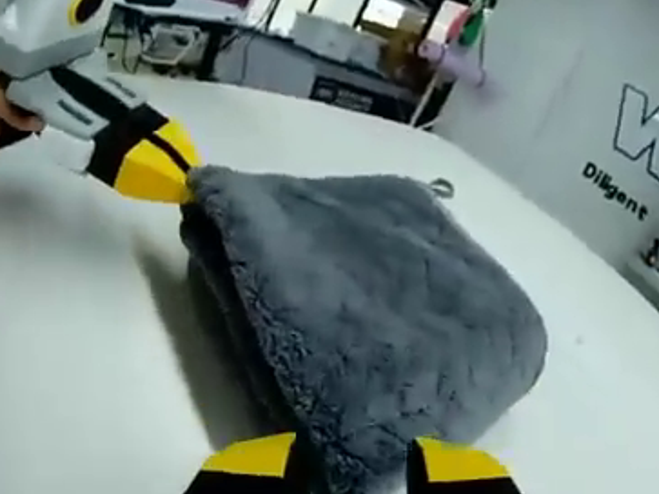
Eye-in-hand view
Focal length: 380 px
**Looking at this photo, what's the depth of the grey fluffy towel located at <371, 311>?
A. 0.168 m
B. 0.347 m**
A

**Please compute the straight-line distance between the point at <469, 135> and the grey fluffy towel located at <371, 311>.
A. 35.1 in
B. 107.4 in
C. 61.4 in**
B

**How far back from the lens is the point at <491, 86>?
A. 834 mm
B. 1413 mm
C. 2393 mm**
C

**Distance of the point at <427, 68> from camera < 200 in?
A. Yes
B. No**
A

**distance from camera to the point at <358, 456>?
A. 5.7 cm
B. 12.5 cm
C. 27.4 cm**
B

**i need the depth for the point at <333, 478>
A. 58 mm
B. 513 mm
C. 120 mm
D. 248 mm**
C

